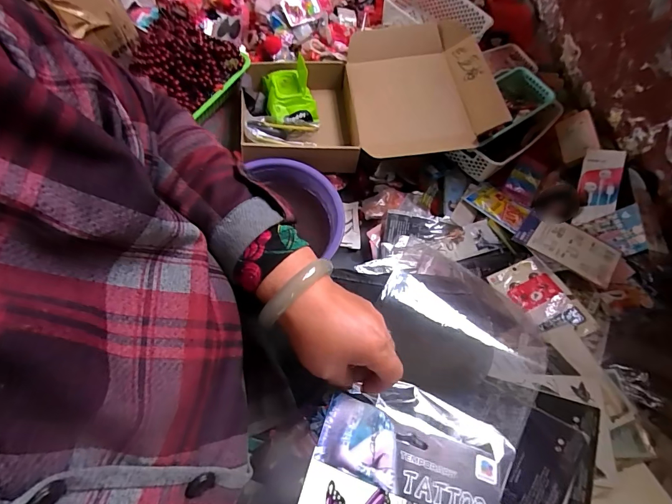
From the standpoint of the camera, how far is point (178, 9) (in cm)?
114.3

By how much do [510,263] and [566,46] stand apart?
0.71m

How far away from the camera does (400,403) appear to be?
1.122ft

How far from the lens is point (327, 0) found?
1099 millimetres

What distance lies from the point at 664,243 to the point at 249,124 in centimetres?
93.4

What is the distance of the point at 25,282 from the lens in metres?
0.16

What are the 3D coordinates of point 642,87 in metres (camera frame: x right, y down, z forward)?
(0.690, -0.370, 0.856)

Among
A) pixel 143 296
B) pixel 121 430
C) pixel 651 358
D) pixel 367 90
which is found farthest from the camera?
pixel 367 90

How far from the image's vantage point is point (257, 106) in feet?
3.27

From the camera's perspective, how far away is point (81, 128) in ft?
0.56

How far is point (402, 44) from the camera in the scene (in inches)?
39.77

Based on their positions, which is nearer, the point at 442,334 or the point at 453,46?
the point at 442,334

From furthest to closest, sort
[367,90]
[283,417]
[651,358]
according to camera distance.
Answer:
[367,90]
[651,358]
[283,417]

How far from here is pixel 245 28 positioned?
1.10 m

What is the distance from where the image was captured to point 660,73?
811mm

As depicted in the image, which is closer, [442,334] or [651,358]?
[442,334]

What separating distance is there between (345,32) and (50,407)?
3.859 feet

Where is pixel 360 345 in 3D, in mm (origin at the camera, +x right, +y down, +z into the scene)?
(18, 70, 285)

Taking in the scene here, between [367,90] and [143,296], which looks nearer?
[143,296]

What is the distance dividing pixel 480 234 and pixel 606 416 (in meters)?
0.39

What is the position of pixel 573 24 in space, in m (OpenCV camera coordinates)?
(0.666, -0.636, 1.065)

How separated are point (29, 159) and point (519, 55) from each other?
1.25 metres

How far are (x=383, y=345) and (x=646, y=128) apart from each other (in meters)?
0.93
